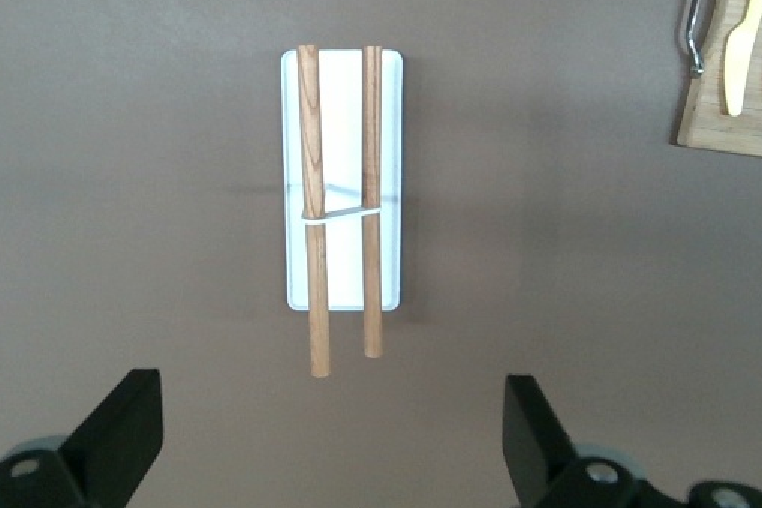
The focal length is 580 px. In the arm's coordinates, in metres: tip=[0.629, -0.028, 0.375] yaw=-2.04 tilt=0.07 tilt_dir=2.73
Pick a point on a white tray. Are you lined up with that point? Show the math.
White tray: pixel (340, 65)
Going straight down, the gripper lands at: (354, 215)
Gap right in the image ≈ -0.012 m
Gap up in the image ≈ 0.113 m
Image right, in the arm's axes = (cos(yaw), sin(yaw)) = (cos(-2.04), sin(-2.04)) = (-0.452, -0.892)
Image up, in the arm's axes = (-sin(yaw), cos(yaw)) = (0.892, -0.452)
Move = gap right × image right + gap up × image up = -0.012 × (-0.452, -0.892) + 0.113 × (0.892, -0.452) = (0.106, -0.040) m
Target = tip + move = (0.629, -0.028) + (0.106, -0.040) = (0.735, -0.068) m
Distance to move = √(0.106² + (-0.040)²) = 0.113 m
Lined up (within 0.02 m)? 0.113 ≥ 0.02, so no
